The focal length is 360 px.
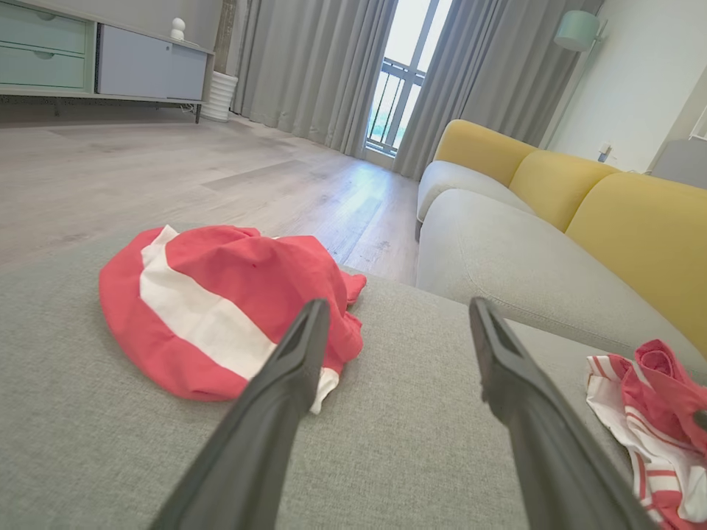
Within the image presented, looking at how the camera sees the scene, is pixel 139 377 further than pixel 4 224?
No

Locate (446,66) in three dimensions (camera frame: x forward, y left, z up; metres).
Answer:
(3.314, -0.866, 1.847)

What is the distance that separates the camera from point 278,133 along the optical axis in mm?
3536

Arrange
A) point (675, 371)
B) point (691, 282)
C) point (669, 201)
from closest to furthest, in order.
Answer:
point (675, 371) < point (691, 282) < point (669, 201)

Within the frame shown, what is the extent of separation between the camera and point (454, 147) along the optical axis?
2726 millimetres

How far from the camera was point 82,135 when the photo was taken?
180.1cm

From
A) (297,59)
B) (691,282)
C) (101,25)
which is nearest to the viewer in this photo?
(691,282)

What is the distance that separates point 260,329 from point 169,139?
7.511 feet

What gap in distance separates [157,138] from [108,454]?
91.44 inches

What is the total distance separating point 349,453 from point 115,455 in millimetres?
117

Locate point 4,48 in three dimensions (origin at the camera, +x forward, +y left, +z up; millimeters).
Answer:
(1450, 1316, 818)

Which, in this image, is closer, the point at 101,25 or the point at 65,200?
the point at 65,200

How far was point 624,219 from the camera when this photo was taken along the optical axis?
45.35 inches

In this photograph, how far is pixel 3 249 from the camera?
91.1cm

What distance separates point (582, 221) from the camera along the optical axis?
4.711 ft

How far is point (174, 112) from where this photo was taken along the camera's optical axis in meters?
2.95

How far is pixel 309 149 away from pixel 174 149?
1.45 meters

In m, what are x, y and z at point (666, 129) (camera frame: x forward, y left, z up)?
(1.539, -1.485, 0.653)

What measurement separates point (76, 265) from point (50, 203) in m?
1.10

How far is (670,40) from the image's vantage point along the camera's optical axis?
5.722 ft

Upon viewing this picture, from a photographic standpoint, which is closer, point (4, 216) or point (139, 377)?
point (139, 377)

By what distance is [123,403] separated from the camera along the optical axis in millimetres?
205

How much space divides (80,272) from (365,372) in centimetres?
24.3
